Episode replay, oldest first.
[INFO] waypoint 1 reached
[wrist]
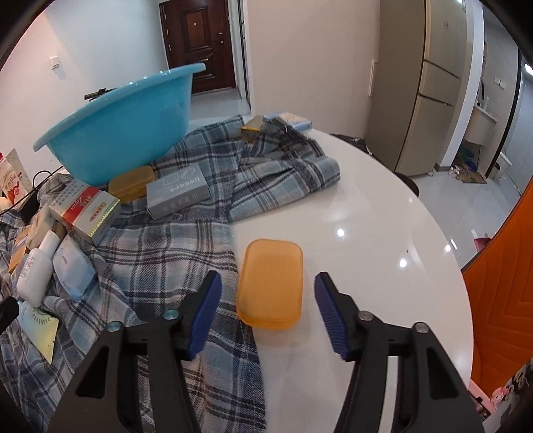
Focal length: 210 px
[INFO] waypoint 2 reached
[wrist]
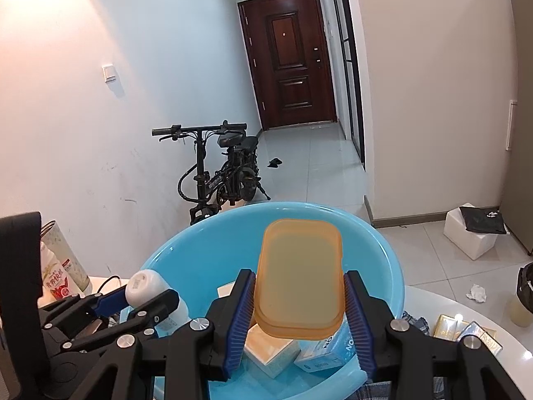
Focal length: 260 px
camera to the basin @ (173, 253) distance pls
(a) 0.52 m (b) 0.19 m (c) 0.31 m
c
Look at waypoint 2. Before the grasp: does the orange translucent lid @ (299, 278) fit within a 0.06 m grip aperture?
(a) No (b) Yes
b
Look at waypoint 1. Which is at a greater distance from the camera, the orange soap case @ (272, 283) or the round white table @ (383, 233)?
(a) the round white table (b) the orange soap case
a
